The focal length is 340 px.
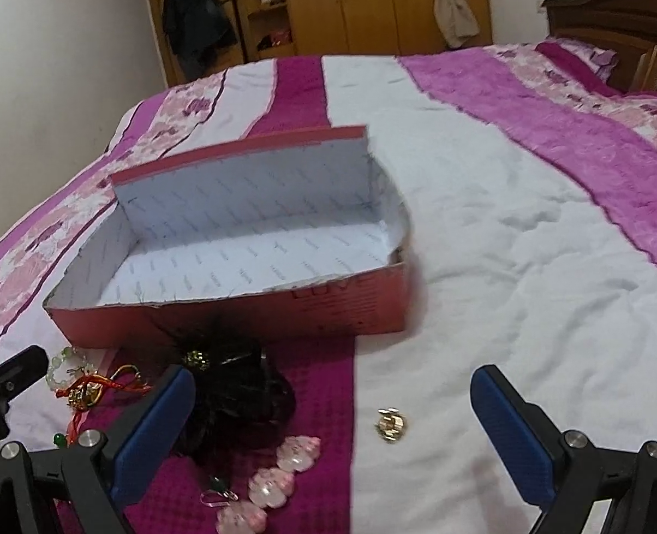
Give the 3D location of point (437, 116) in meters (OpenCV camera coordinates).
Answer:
(0.214, -0.297, 0.587)

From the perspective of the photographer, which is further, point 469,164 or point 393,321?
point 469,164

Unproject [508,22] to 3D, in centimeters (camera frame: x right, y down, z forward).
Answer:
(130.3, -179.3, 168.5)

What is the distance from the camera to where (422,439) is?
13.9 cm

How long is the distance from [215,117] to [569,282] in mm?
985

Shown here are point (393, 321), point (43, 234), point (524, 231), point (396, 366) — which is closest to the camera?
point (396, 366)

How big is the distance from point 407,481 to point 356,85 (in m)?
1.075

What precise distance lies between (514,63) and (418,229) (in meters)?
1.216

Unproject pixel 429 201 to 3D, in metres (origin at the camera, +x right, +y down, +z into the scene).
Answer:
(0.097, -0.063, 0.307)

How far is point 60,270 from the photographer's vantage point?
0.321 m

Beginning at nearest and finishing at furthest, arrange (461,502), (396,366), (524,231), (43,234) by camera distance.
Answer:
(461,502), (396,366), (524,231), (43,234)

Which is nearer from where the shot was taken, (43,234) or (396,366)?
(396,366)

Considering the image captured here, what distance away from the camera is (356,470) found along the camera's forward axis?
0.131 m

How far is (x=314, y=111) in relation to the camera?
75.5cm

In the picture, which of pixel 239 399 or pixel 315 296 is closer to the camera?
pixel 239 399

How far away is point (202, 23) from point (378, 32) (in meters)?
1.530

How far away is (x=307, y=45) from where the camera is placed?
2.146 metres

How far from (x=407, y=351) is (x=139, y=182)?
11.75 inches

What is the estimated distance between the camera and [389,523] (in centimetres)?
10.9

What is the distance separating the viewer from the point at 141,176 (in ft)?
0.965

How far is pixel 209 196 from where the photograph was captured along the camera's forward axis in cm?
31.6

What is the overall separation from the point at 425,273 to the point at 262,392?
5.47 inches

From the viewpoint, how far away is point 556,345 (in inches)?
6.27
